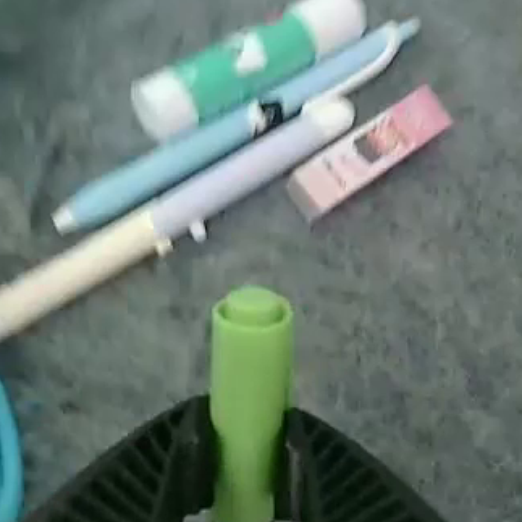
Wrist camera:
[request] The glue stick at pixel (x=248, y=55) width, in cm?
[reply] 2.0 cm
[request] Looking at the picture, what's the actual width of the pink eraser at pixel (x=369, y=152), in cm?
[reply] 1.7 cm
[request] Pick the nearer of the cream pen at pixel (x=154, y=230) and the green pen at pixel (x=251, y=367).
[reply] The green pen
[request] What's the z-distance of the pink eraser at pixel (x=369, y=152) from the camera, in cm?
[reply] 23.5 cm
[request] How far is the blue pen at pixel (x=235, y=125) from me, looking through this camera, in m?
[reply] 0.230 m
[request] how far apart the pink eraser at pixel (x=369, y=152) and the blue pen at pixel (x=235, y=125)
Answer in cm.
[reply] 4.4 cm
